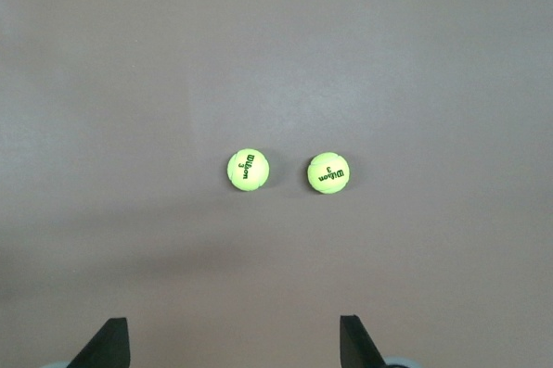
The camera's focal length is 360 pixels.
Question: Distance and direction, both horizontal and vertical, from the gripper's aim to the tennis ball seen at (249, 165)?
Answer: right: 0.0 in; up: 2.2 in

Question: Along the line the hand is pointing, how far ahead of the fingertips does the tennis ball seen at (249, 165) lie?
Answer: 16.2 in

